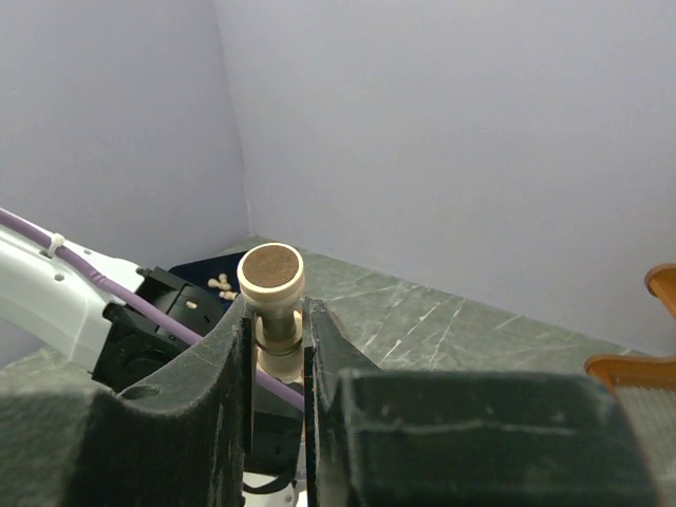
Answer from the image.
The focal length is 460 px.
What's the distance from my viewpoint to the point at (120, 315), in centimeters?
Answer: 27.0 centimeters
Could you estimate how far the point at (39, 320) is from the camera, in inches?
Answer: 10.6 inches
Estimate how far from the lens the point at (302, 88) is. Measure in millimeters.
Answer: 866 millimeters
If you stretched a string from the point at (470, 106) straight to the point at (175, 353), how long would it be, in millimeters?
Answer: 575 millimeters
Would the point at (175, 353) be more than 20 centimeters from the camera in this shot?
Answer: yes
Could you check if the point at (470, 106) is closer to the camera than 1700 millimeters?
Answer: yes
